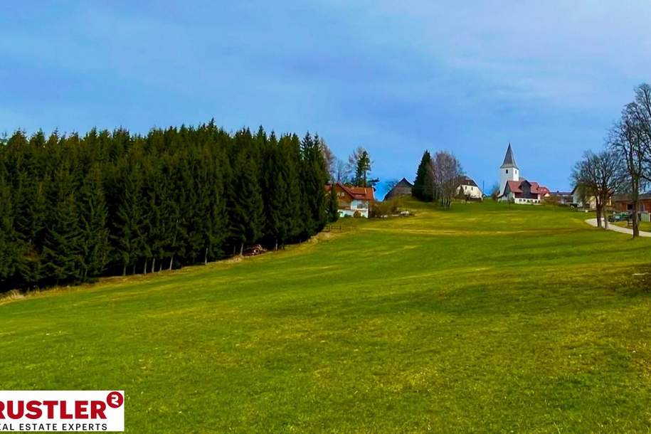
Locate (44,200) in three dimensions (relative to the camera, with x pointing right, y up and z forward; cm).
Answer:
(-2520, 150, 4381)

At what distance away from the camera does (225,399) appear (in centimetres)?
874

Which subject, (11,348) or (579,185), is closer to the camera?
(11,348)

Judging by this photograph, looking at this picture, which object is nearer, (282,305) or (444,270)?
(282,305)

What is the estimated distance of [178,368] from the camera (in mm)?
10969

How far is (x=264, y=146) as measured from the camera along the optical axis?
7000 centimetres

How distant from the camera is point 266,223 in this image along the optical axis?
59.9 m

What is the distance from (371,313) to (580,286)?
7.31m

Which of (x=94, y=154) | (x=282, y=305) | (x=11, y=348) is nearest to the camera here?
(x=11, y=348)

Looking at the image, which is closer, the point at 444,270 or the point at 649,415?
the point at 649,415

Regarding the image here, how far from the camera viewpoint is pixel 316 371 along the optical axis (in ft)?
33.4

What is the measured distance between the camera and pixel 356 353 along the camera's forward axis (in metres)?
11.3

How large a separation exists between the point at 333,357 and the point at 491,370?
11.5 feet

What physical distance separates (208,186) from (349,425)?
50905mm

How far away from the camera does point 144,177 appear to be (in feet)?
168

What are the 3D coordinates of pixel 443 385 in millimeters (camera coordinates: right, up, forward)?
(2108, -3003, 8719)

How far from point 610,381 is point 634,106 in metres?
20.6

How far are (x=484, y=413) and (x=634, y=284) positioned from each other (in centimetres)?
1166

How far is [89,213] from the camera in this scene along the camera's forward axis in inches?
1781

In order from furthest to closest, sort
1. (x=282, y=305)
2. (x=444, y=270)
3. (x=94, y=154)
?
(x=94, y=154), (x=444, y=270), (x=282, y=305)

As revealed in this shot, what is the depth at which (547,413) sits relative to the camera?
23.7ft

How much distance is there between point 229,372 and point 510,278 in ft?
44.7

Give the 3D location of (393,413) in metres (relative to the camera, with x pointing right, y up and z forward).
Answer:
(1.07, -3.09, 7.70)
